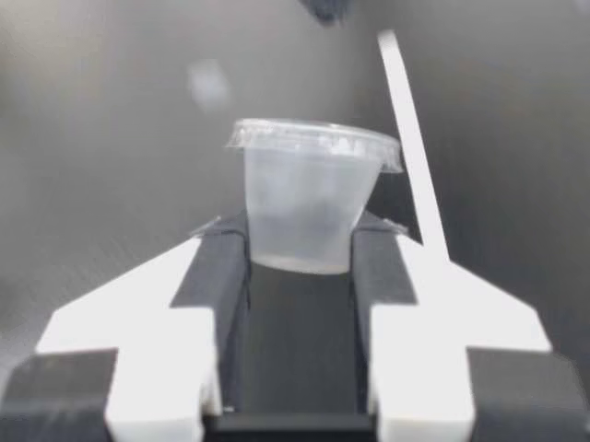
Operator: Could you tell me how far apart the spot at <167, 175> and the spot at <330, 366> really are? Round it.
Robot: 14cm
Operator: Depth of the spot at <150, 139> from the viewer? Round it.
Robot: 32cm
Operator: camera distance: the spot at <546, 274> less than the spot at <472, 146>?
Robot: yes
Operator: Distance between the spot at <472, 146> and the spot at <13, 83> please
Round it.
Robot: 30cm
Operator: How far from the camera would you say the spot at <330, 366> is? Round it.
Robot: 22cm
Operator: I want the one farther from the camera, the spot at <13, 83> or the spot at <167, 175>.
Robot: the spot at <13, 83>
